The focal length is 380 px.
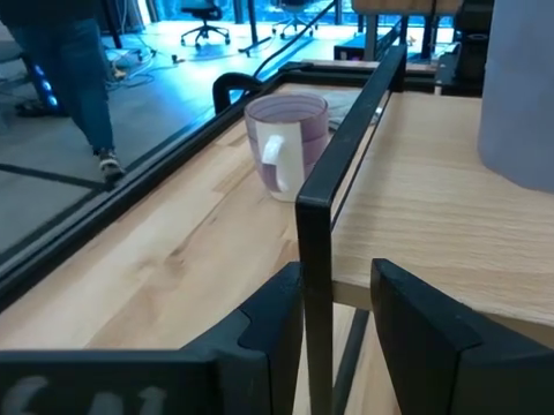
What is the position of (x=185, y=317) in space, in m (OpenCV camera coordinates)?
(-0.074, 0.090, 0.309)

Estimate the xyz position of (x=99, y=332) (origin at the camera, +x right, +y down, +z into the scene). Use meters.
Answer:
(-0.140, 0.100, 0.304)

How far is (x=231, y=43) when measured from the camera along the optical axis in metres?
4.545

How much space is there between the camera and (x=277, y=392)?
0.065 m

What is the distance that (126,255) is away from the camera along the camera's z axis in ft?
1.241

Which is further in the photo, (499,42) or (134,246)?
(134,246)

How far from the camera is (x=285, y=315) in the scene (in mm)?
71

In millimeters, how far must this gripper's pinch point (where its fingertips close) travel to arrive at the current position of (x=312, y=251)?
17

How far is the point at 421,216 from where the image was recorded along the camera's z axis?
15.5cm

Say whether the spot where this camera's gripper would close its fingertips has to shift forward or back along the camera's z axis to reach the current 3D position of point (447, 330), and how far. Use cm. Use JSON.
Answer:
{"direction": "back", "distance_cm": 4.6}

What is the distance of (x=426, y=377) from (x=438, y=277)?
0.066 metres

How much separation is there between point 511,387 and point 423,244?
101mm

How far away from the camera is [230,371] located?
39 mm

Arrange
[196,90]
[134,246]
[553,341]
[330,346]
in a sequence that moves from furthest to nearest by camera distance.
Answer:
1. [196,90]
2. [134,246]
3. [330,346]
4. [553,341]

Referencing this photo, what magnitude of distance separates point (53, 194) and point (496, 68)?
2344mm

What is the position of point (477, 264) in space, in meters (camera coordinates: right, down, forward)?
(0.072, 0.021, 0.129)

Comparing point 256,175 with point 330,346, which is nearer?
point 330,346

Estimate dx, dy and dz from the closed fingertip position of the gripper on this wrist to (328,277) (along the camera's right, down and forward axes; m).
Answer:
(0.001, 0.004, 0.018)

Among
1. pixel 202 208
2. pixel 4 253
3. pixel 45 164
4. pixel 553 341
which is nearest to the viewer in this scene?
pixel 553 341

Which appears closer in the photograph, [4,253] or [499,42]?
[499,42]

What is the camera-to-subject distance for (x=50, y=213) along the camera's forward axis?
194.8cm

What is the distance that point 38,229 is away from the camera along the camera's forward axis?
184.5 cm

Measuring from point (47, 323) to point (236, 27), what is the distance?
16.929ft

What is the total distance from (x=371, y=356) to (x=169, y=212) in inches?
10.78

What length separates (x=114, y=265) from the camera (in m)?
0.368

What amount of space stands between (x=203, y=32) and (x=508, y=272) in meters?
5.218

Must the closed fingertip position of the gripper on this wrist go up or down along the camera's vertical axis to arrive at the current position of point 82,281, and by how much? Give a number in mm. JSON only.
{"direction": "down", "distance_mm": 48}
